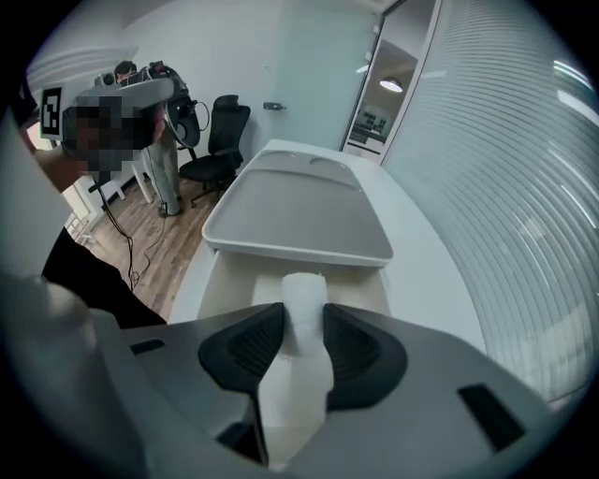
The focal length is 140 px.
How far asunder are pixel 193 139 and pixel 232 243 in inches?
52.74

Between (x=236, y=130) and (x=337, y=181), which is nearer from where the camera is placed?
(x=337, y=181)

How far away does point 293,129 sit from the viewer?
1298 mm

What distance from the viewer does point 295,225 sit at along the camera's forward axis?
14.3cm

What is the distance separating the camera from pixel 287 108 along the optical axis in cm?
112.7

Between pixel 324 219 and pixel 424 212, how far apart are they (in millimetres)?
528

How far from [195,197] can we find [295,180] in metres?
1.571

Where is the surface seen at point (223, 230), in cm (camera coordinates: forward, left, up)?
(12.3, 7.4, 0.4)

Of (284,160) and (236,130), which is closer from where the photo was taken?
(284,160)

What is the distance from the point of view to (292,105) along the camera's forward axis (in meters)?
1.107

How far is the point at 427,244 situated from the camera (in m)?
0.288

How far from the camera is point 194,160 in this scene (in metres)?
1.137

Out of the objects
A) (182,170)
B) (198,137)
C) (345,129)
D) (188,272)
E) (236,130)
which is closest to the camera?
(188,272)

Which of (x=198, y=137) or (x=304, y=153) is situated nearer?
(x=304, y=153)

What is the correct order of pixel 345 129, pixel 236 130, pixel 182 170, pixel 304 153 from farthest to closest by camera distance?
pixel 345 129
pixel 236 130
pixel 182 170
pixel 304 153

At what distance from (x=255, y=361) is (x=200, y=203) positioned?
172.1 cm

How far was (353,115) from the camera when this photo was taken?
115.0cm

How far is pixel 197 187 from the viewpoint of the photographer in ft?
4.965

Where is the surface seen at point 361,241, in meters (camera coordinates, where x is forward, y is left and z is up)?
(0.144, -0.064, -0.007)

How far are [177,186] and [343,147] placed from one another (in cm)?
184.8

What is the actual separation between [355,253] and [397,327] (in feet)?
0.256

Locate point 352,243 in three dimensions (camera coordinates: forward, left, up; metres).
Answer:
(0.140, -0.052, -0.009)

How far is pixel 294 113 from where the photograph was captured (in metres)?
1.171
